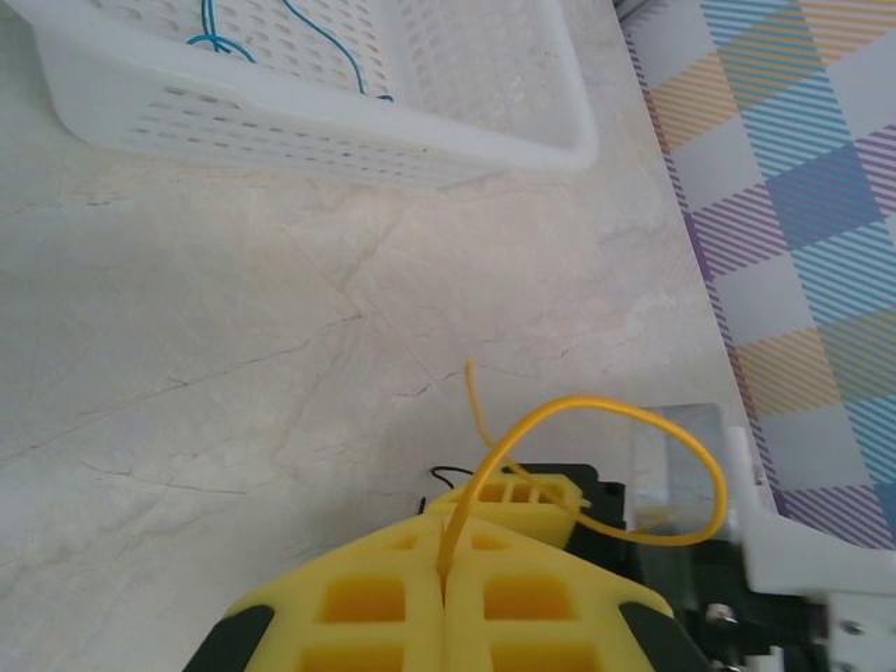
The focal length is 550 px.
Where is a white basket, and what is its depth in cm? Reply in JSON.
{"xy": [480, 76], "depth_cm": 31.6}
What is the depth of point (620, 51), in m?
0.65
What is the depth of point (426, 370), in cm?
30.9
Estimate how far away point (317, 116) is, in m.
0.17
